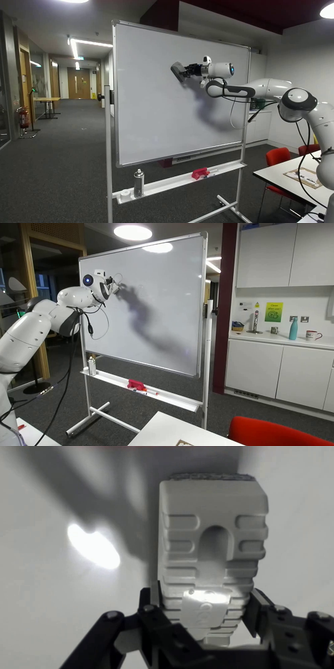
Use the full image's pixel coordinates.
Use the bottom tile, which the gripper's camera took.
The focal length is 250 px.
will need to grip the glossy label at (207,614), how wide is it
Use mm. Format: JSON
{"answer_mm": 29}
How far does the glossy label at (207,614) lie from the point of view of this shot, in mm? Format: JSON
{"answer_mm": 155}
